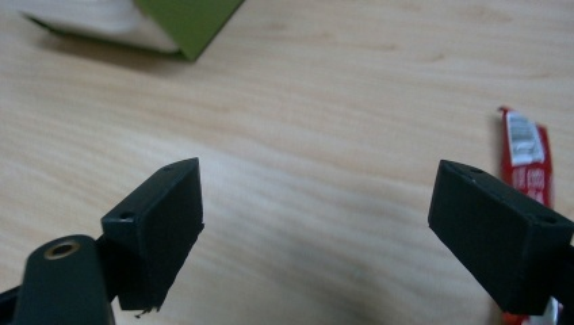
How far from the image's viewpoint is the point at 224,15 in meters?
0.23

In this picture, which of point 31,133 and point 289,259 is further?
point 31,133

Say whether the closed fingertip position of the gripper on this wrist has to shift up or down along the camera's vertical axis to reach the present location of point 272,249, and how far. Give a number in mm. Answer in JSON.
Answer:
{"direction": "down", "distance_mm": 33}

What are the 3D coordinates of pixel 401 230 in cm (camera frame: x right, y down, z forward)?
(5.3, 3.2, 13.6)

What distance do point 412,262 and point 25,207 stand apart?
19.0 centimetres

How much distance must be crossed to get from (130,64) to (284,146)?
13.6cm

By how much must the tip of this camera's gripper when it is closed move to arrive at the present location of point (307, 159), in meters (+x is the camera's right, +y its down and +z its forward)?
(0.003, -0.008, 0.048)

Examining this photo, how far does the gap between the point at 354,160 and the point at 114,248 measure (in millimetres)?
123

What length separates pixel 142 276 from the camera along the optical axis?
0.210 feet

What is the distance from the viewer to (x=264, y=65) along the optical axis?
0.673ft

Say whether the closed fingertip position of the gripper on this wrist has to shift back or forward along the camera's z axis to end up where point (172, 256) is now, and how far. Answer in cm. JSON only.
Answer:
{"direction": "back", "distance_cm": 3.7}

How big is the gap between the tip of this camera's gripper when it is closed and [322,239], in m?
0.04

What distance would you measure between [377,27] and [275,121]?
122 mm

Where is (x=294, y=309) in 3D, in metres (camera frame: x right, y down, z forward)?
(0.003, 0.060, 0.119)

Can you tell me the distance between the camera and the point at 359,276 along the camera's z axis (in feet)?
0.41

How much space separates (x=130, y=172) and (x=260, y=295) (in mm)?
96

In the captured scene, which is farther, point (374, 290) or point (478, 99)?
point (478, 99)

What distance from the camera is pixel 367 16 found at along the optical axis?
0.24 m

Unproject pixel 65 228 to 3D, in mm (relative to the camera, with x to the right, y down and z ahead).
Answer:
(-107, 32, 142)

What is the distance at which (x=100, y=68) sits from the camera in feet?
0.69

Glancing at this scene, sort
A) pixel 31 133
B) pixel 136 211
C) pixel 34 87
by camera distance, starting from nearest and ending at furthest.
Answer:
pixel 136 211 < pixel 31 133 < pixel 34 87

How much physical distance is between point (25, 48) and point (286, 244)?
25.5 cm

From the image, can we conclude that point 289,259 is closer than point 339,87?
Yes

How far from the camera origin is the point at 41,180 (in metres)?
0.16

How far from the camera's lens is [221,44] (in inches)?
8.72

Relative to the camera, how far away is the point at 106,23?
0.511ft

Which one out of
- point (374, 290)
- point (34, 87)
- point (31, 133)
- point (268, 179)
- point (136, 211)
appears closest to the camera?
point (136, 211)
